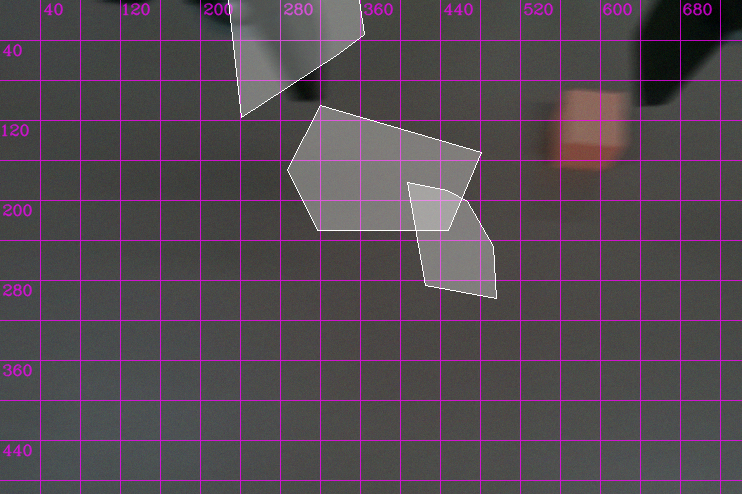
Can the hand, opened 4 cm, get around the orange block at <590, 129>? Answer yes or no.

No.

